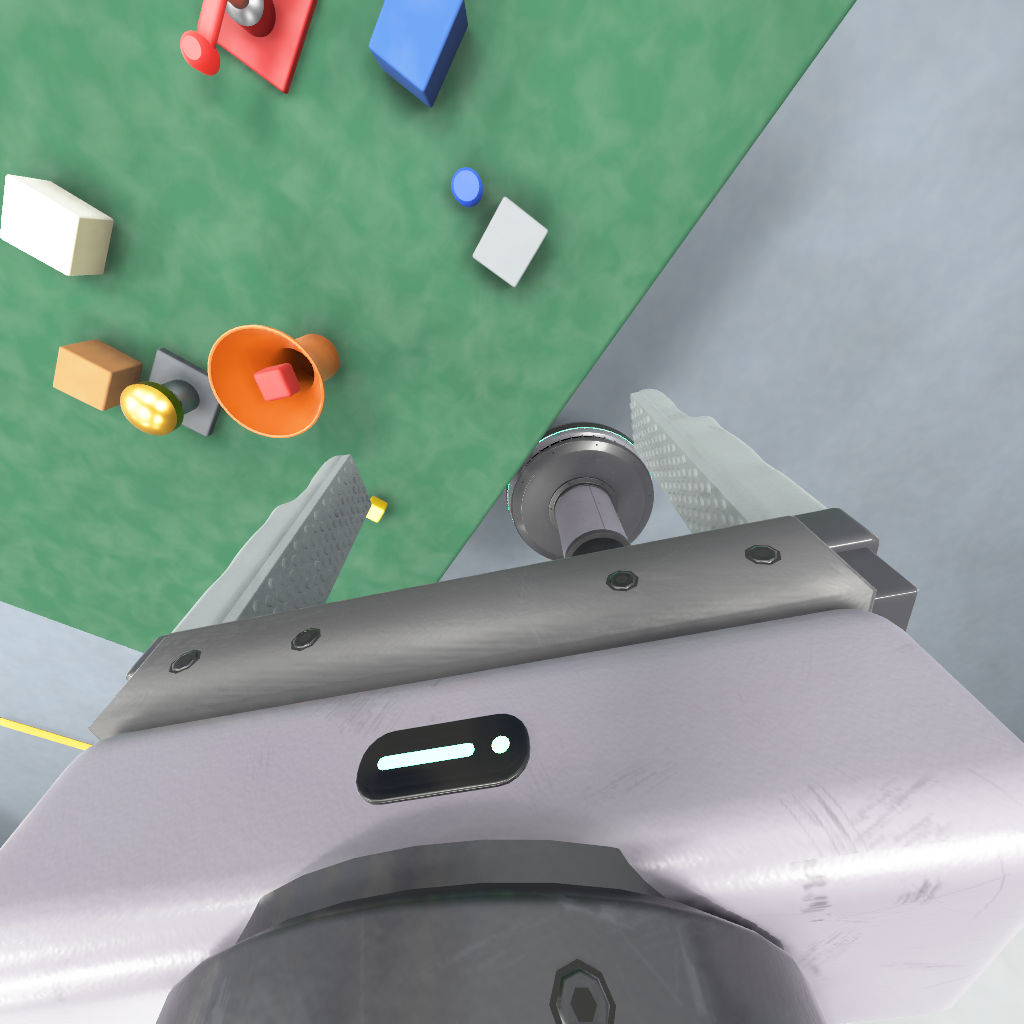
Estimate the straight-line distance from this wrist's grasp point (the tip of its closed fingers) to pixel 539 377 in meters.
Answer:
0.490

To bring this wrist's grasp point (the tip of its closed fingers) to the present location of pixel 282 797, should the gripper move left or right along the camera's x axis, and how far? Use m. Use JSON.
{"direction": "left", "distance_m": 0.018}

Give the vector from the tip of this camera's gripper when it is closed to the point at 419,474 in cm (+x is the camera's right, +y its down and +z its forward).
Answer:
(-13.7, -3.4, 52.9)

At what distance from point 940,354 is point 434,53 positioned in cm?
165.5

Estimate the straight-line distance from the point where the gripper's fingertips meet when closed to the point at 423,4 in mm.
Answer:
502

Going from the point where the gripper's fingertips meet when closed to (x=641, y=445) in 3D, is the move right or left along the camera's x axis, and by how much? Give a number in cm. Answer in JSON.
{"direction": "right", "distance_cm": 5.5}

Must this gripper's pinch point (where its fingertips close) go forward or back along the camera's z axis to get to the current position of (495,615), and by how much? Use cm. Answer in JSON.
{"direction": "back", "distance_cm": 11.6}

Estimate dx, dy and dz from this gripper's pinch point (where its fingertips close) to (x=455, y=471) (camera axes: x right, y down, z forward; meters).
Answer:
(-0.080, -0.039, 0.528)

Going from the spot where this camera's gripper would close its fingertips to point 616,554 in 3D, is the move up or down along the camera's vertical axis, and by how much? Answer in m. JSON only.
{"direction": "down", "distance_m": 0.031}

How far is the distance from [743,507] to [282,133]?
66.0 cm

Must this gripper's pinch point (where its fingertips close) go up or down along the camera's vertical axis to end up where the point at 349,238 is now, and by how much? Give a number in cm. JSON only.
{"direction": "up", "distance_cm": 30.8}

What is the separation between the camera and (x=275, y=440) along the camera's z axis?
2.239 feet

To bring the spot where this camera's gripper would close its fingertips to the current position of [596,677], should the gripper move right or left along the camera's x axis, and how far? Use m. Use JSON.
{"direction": "right", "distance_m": 0.017}

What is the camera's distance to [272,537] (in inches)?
5.11

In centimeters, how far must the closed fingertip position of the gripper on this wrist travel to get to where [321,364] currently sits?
47.2

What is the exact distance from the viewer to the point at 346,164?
52.2 centimetres

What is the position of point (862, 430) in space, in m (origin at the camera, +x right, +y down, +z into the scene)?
(1.140, -0.265, 1.492)

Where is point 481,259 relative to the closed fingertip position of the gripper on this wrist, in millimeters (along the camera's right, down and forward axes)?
(-28, -266, 343)

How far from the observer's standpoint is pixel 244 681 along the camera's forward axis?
0.068 metres

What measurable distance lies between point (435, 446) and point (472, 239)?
0.276 meters
